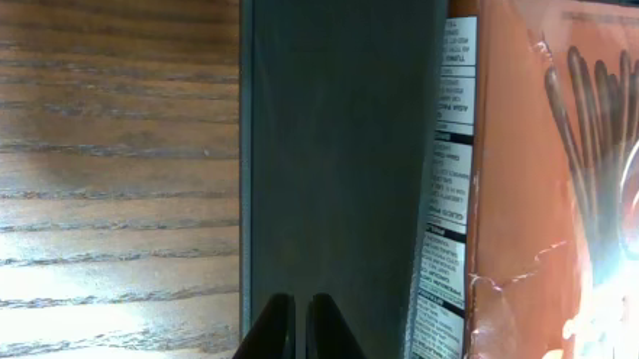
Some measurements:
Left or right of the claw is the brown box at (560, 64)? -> right
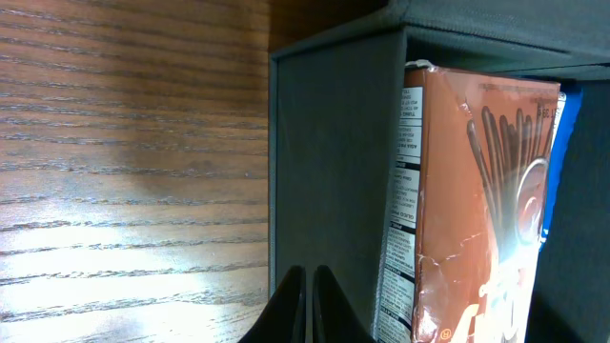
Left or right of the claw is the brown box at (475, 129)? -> right
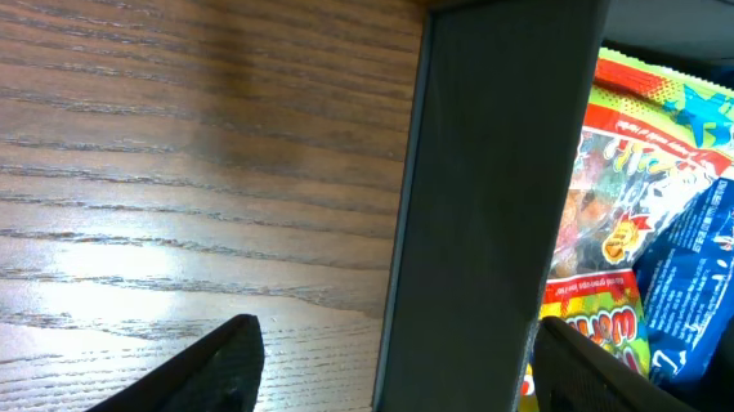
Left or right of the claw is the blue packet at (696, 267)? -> right
